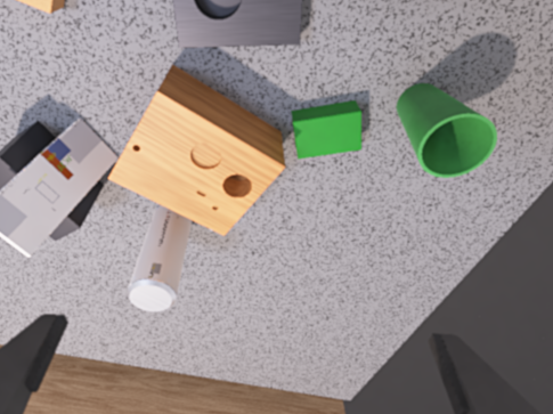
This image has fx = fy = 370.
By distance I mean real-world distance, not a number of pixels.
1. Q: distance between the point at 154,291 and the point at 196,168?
14.0 cm
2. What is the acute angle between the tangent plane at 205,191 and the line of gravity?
85°
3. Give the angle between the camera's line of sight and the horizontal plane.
50°
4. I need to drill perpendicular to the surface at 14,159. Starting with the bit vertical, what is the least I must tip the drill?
90°
